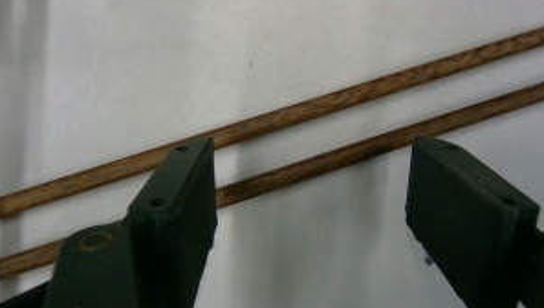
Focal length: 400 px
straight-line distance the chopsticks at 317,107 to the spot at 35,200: 96 mm.
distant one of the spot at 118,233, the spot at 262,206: The spot at 262,206.
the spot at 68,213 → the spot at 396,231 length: 105 mm.
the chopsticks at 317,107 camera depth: 120 mm.
